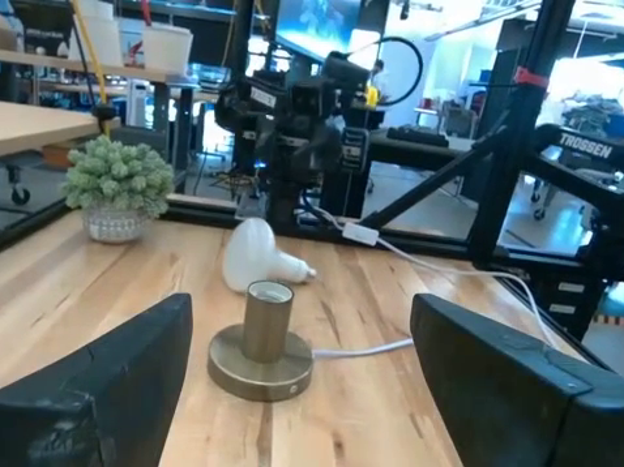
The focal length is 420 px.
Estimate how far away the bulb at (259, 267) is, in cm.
53.1
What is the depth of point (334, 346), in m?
0.45
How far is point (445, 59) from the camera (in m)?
4.14
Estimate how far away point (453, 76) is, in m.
4.16
